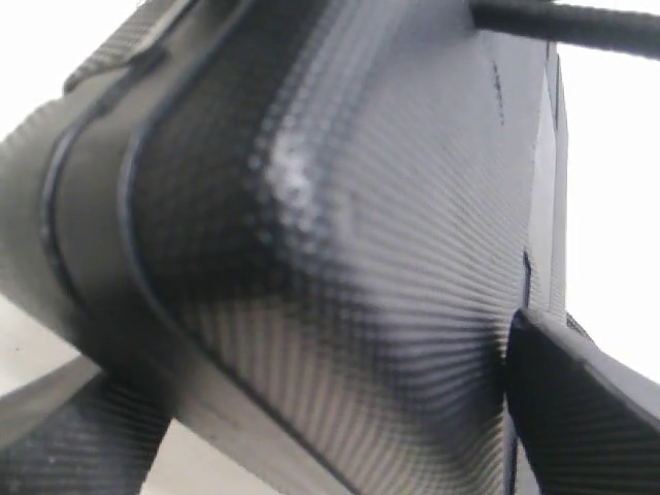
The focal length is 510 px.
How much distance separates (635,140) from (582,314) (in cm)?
26.4

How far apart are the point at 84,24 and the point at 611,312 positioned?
1.215ft

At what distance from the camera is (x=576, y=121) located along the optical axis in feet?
1.55

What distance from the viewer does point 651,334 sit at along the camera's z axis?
0.37 metres

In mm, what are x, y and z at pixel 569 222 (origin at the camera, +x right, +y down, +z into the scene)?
(182, -3, 387)

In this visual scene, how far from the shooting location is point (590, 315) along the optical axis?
1.131ft

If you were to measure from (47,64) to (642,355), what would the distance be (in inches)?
15.69

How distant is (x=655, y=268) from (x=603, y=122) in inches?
6.29

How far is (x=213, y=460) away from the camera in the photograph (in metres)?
0.20

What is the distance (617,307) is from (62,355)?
0.35 m

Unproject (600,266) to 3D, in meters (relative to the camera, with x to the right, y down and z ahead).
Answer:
(0.201, 0.030, 0.378)

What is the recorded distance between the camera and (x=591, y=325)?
1.117ft

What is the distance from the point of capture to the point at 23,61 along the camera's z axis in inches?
9.08

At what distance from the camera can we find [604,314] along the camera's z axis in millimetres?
353

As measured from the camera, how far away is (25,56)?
23.3 centimetres

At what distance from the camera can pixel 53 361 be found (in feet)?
0.60

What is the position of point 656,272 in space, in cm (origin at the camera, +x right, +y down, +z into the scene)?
(26.3, 3.7, 41.2)

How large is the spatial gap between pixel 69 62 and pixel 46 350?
0.444ft
